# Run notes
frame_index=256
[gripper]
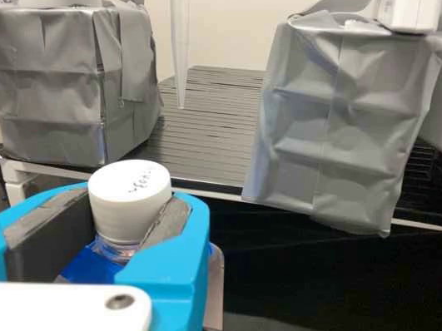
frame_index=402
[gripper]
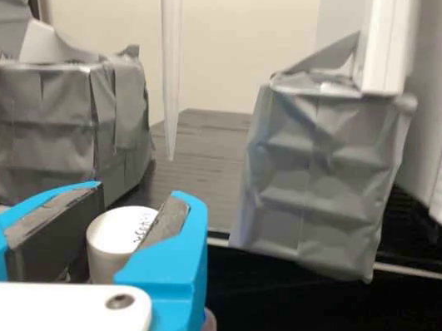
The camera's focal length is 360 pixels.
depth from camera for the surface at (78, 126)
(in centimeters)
27.0 cm
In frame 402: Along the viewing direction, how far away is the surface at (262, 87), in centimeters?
20.8 cm
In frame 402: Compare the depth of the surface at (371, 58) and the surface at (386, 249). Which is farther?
the surface at (386, 249)
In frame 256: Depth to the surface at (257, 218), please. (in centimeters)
51.5 cm
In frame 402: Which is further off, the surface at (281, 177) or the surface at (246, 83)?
the surface at (246, 83)
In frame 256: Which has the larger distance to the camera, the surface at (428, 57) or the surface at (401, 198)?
the surface at (401, 198)
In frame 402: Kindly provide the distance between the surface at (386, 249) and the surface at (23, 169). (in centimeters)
27.8 cm
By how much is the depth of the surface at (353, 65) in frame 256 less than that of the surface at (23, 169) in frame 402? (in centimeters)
10.4 cm
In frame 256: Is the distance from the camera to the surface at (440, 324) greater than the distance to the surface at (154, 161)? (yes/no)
yes
